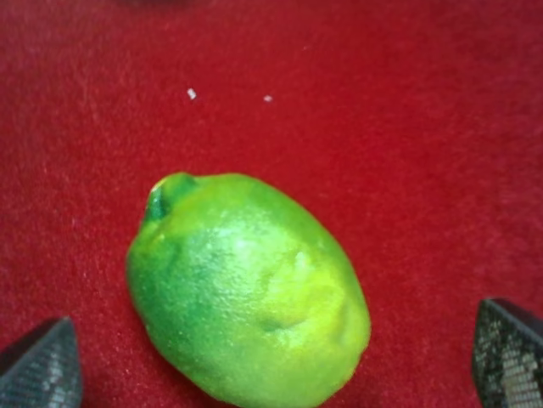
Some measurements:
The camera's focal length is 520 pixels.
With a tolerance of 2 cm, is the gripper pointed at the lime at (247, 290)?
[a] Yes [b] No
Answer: a
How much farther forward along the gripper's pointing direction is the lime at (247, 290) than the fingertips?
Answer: 1.5 cm
